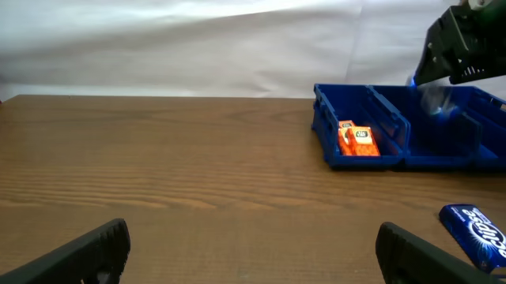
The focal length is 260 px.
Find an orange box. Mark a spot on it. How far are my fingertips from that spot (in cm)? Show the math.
Where the fingertips would meet: pixel (248, 237), depth ~ 9.6 cm
Orange box: pixel (362, 143), depth ~ 38.2 cm
Forward = object depth - fingertip depth = 38.2 - 9.6 = 28.6 cm
Right of the fingertips ~ 17.2 cm
Down from the fingertips ~ -3.5 cm
Straight-line distance = sqrt(forward**2 + right**2 + down**2) = sqrt(28.6**2 + 17.2**2 + (-3.5)**2) = 33.6 cm
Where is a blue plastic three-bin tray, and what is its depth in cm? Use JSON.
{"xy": [462, 144], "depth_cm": 36.7}
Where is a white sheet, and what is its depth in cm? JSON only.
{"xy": [115, 47], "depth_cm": 53.7}
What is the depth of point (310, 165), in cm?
39.4
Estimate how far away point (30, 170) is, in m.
0.38
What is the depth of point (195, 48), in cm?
53.6
